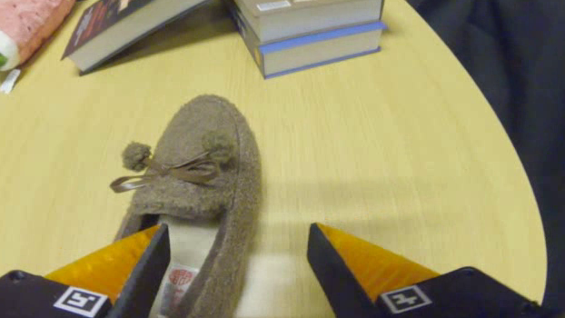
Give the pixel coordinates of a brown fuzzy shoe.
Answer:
(206, 178)

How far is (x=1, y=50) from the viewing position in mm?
252

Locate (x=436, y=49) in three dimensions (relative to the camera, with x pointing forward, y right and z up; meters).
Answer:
(0.332, 0.216, 0.155)

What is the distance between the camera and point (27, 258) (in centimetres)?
16.5

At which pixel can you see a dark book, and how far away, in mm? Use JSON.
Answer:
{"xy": [152, 4], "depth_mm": 265}

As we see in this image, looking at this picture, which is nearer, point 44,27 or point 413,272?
point 413,272

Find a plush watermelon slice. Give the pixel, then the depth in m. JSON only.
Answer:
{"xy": [20, 14], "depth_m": 0.266}

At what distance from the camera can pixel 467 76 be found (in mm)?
296

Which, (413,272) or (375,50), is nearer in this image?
(413,272)

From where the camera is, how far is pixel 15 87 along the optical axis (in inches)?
12.03

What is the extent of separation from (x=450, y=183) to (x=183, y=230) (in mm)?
211

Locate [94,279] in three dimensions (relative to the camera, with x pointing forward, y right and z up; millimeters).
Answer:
(87, -68, -59)

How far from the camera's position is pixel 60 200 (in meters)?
0.207

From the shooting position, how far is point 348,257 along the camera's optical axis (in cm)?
12.1

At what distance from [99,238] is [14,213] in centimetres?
11.2

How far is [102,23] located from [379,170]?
0.379 metres

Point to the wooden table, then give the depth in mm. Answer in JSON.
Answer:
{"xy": [401, 151], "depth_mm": 241}

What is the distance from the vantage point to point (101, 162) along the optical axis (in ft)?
0.775

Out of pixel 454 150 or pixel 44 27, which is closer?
pixel 454 150

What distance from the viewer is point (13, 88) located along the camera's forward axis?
0.304 meters

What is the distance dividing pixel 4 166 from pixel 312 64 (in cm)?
38.9
